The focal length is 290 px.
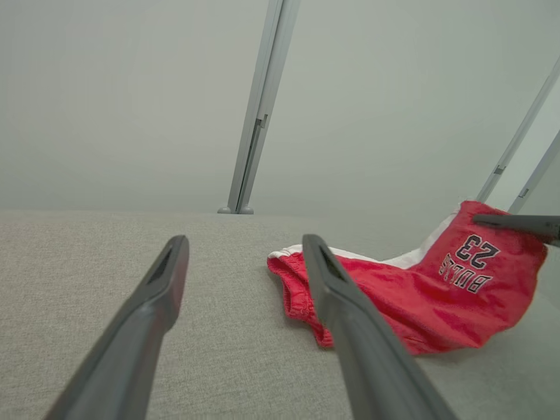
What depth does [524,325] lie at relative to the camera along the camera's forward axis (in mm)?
408

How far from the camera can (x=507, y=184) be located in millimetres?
1108

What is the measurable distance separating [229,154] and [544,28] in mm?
1040

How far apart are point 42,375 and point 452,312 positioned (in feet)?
1.198

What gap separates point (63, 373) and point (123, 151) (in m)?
0.521

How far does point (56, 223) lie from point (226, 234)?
0.735 feet

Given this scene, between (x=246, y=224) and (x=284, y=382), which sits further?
(x=246, y=224)

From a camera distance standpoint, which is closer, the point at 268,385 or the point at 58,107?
the point at 268,385

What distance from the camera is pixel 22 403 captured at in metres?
0.164

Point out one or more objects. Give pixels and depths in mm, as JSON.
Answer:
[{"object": "shorts", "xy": [403, 303], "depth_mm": 315}]

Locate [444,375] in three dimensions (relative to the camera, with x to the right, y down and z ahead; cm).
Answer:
(15.9, 16.1, 29.1)

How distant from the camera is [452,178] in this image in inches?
42.58

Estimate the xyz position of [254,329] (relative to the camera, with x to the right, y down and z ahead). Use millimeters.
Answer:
(-24, 113, 271)

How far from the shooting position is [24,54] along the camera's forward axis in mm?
448

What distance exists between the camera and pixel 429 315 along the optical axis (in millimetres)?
310

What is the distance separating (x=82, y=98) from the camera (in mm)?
521

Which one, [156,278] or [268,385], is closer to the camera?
[156,278]

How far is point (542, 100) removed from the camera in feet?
3.315
